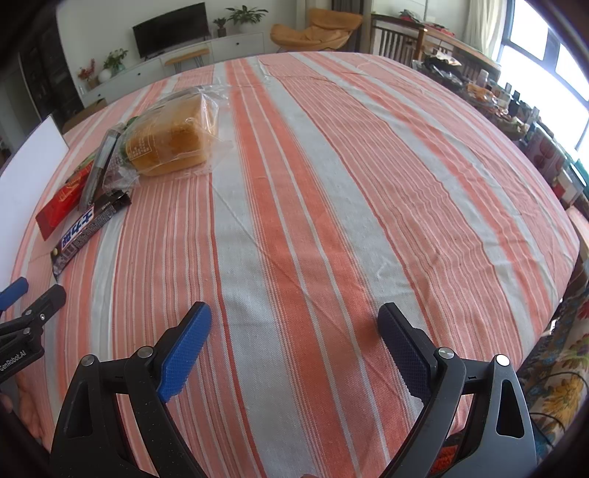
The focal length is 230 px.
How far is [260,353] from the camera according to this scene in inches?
4.14

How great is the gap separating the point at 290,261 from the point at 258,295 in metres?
0.027

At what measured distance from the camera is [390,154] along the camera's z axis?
187 mm

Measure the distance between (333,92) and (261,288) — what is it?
0.287 m

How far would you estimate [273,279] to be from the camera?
0.126 meters

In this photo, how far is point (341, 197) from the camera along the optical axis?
0.157m

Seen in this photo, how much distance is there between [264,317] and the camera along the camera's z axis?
0.115m

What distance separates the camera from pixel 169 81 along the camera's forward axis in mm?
370

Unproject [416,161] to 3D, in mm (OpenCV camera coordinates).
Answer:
(118, -77, 181)

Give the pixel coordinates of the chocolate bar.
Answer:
[88,228]

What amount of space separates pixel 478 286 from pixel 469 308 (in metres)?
0.021

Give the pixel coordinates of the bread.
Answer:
(173,140)

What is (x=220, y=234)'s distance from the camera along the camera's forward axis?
0.469 ft

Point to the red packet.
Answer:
(63, 206)

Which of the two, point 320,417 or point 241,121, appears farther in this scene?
point 241,121

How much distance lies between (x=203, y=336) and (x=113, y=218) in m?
0.146

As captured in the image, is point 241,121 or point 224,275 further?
point 241,121

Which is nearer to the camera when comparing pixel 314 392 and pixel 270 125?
pixel 314 392

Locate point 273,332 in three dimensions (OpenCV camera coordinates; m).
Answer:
(-0.009, 0.046, 0.111)

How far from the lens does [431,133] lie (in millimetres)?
214
